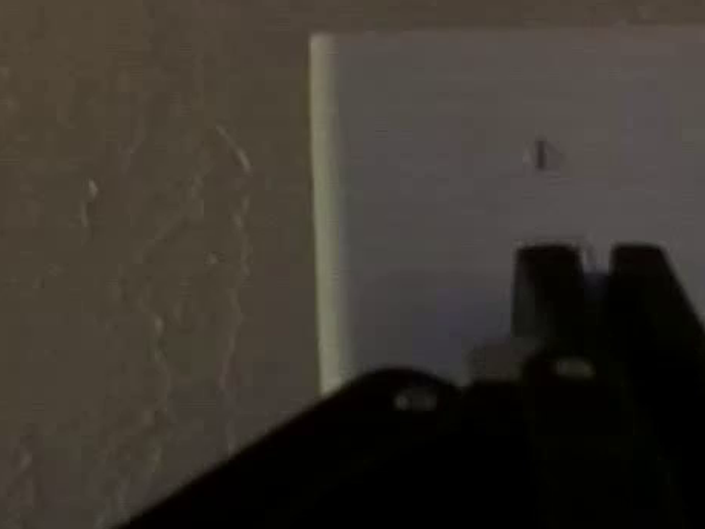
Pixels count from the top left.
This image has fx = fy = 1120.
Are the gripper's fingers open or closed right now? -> slightly open
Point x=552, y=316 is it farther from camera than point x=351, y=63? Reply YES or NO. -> NO
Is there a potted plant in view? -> no
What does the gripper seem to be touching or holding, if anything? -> possibly a small switch on the white plate
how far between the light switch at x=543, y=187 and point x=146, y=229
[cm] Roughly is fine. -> 7 centimeters
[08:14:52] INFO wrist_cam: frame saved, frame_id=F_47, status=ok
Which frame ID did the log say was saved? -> F_47
